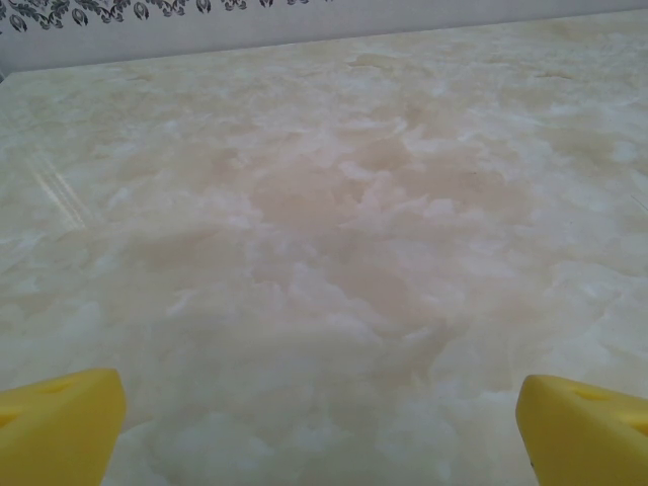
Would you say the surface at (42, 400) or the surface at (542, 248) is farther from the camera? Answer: the surface at (542, 248)
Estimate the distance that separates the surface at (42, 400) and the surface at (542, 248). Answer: 8.6in
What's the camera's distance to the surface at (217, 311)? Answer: 7.8in
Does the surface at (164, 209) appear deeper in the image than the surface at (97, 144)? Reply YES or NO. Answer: NO
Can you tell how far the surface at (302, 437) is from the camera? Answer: 6.1in
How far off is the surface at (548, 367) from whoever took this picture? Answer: 6.6in
